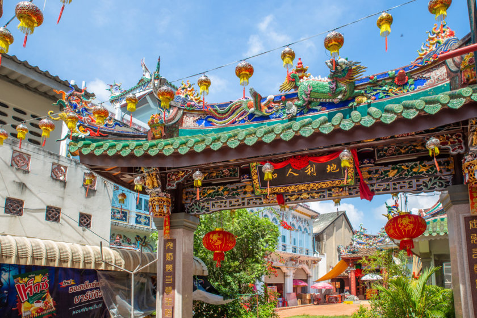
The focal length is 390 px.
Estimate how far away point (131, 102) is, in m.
7.758
